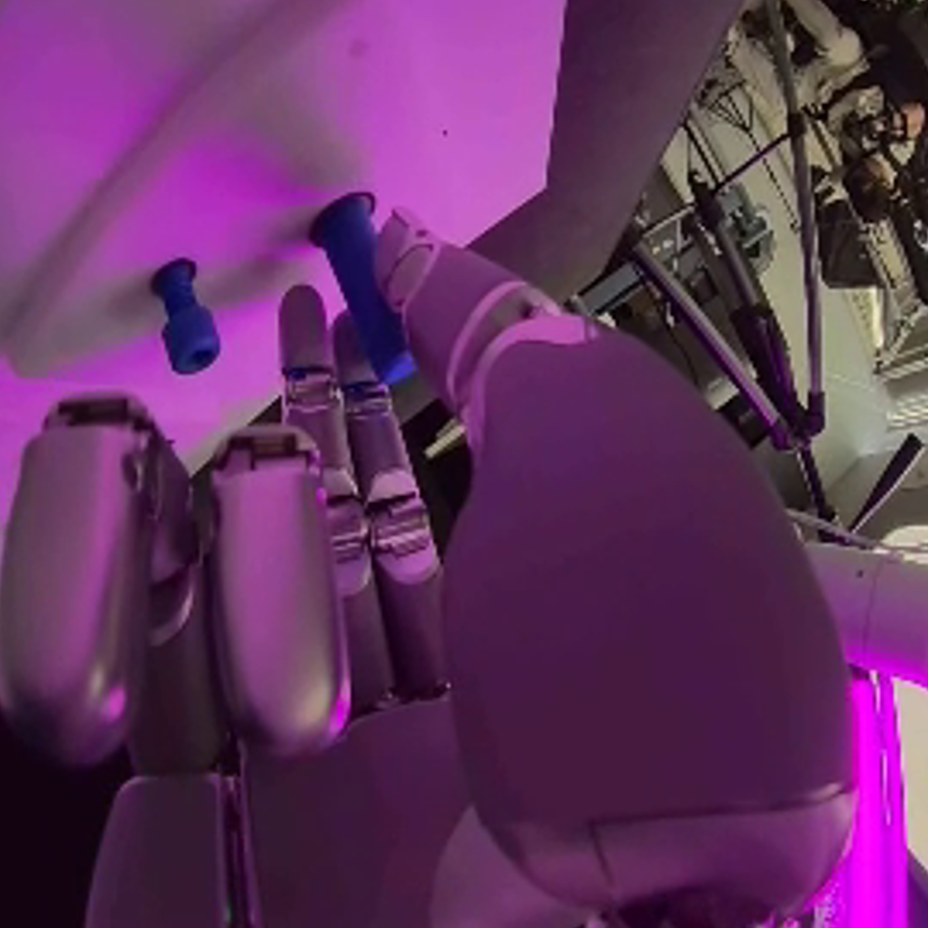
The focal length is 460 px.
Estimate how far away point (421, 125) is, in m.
0.13
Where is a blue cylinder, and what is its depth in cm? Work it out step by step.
Pixel: (194, 338)
Opposite edges: (167, 267), (200, 368)
Size in pixels = sqrt((200 - 167)**2 + (368 - 267)**2) = 106 px
True size ~ 2.4 cm
Depth = focal length * true size / size in pixels = 460 * 2.4 / 106 = 10.4 cm
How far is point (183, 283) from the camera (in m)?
0.10
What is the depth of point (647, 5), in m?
0.14
